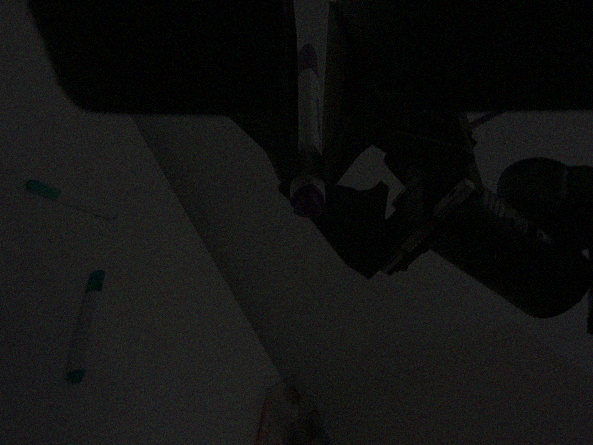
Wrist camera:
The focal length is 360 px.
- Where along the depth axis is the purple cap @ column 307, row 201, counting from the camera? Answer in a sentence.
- From the viewpoint of this photo, the purple cap @ column 307, row 201 is 5.1 inches away.
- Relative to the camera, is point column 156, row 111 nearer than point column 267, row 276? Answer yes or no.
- yes
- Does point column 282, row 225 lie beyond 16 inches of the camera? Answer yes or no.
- yes
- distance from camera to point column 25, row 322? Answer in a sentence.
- The z-distance from the camera to point column 25, row 322 is 10.9 inches.
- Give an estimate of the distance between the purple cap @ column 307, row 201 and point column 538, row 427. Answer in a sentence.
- The distance separating the purple cap @ column 307, row 201 and point column 538, row 427 is roughly 28.5 inches.
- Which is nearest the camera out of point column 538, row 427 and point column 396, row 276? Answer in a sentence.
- Comparing how far point column 538, row 427 and point column 396, row 276 are from the camera, the nearer is point column 538, row 427.
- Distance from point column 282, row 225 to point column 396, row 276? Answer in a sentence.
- Taking depth into account, point column 396, row 276 and point column 282, row 225 are 11.3 inches apart.
